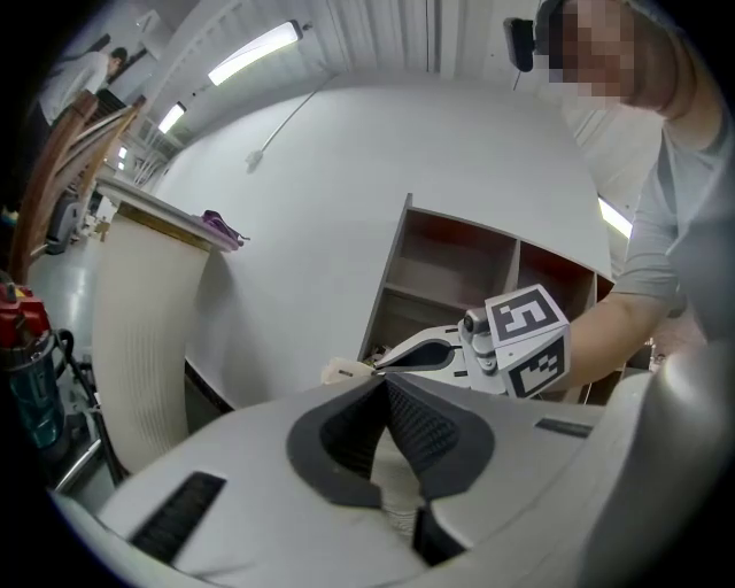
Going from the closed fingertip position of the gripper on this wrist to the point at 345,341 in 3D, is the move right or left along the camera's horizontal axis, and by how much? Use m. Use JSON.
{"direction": "left", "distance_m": 0.102}

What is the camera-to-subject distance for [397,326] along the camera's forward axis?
47.5 cm

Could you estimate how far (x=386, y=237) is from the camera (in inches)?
22.13

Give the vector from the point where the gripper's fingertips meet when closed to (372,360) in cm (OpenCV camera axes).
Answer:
(-1.4, 11.3, 28.4)

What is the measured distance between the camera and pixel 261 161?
756 millimetres

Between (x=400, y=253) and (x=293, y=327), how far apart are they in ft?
1.418

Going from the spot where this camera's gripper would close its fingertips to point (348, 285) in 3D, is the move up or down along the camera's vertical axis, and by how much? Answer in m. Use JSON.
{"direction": "up", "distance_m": 0.069}

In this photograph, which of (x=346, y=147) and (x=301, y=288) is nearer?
(x=301, y=288)

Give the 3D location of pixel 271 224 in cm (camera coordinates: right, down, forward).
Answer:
(-44.2, -28.1, 64.7)

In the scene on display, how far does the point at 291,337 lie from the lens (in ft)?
1.802

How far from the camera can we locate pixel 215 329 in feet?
1.989

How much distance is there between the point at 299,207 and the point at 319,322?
476 mm

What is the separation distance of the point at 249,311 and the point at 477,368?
742 mm

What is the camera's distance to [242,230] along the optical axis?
2.211ft

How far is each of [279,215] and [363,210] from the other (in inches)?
14.60

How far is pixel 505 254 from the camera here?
40.4 cm

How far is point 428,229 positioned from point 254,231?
0.724m

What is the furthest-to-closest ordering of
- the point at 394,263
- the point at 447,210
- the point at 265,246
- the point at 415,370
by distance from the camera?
the point at 265,246 → the point at 447,210 → the point at 394,263 → the point at 415,370

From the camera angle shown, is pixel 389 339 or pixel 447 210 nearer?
pixel 389 339

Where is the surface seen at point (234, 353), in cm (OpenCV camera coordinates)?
(-57.6, 25.9, 57.2)

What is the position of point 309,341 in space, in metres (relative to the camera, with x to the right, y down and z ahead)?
(-0.217, 0.171, 0.538)

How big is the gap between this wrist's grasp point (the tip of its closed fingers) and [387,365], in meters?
0.093

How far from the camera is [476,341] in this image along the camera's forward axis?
0.151 metres

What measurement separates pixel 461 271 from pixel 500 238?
5.75 inches

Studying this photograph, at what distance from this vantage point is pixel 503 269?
16.02 inches

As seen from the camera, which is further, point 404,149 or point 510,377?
point 404,149

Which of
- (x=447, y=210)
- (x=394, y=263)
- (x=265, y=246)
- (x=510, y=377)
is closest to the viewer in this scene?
(x=510, y=377)
